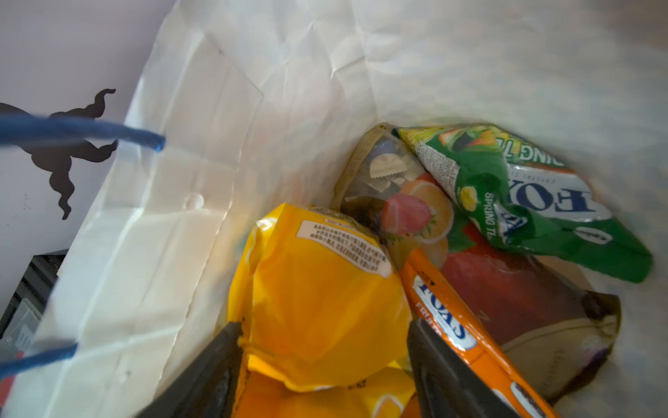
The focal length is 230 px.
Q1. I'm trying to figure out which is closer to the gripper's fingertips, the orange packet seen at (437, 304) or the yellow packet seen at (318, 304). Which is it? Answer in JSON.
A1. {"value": "yellow packet"}

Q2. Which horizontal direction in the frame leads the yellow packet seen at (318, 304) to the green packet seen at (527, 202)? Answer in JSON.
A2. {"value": "right"}

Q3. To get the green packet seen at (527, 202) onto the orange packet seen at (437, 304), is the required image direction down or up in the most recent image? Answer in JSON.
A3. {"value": "down"}

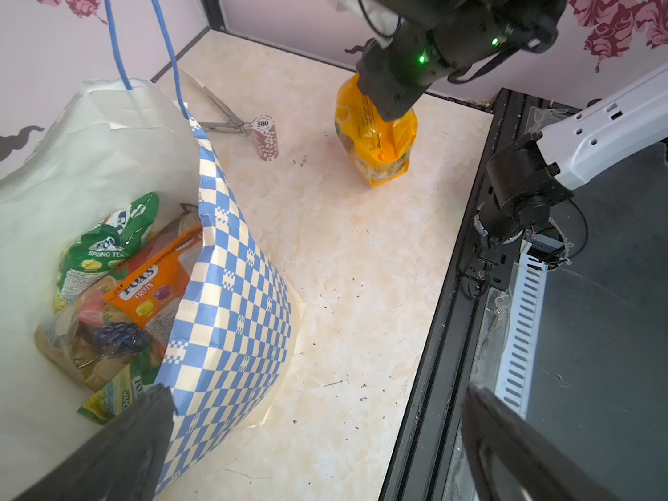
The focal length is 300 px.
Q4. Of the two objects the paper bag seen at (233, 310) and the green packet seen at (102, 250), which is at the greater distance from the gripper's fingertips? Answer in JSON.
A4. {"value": "green packet"}

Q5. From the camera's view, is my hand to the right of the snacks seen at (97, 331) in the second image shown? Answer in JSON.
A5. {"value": true}

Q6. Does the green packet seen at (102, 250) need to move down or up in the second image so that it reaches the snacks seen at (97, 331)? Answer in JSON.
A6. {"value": "down"}

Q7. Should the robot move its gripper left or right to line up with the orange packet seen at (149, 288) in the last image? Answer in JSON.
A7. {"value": "left"}

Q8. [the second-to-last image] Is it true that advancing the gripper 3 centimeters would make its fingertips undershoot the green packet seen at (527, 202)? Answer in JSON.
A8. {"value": true}

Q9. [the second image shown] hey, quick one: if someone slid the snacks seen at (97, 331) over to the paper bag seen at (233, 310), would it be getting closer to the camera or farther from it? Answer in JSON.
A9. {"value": "closer"}

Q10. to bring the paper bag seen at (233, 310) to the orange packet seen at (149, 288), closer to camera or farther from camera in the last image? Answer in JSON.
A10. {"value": "farther"}

